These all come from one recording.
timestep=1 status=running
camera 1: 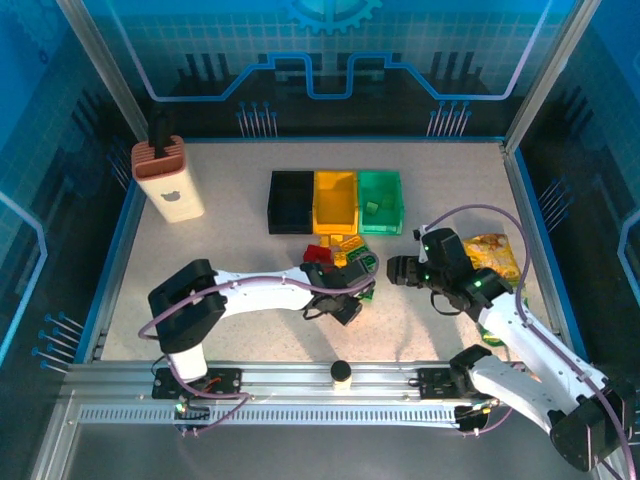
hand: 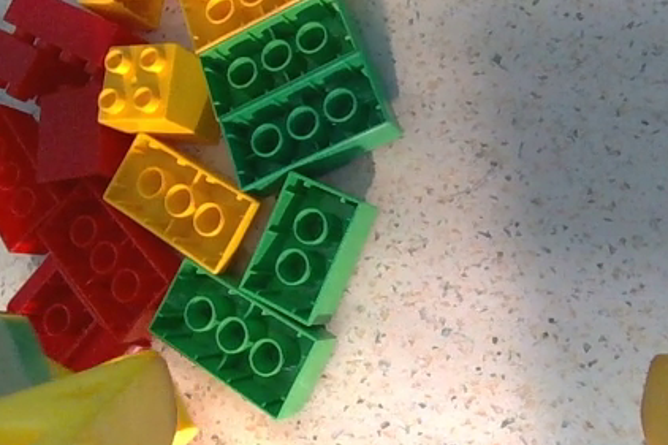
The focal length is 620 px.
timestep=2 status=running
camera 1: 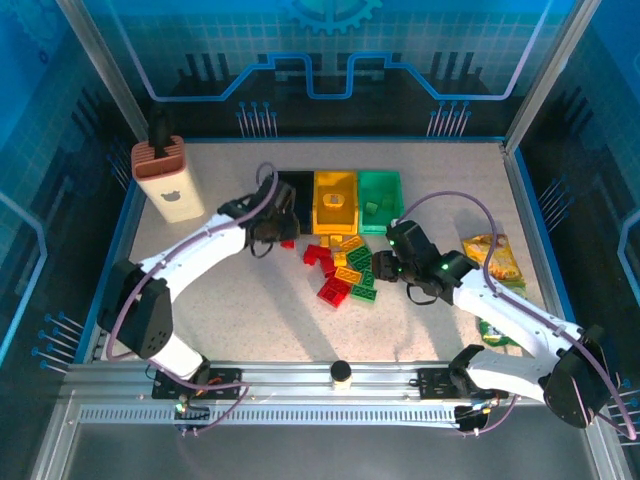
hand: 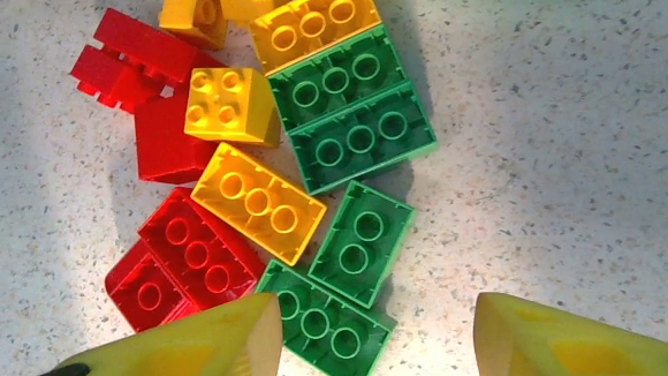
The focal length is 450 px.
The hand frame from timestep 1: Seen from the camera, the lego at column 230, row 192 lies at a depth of twenty-four centimetres.
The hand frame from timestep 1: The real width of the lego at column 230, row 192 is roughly three centimetres.
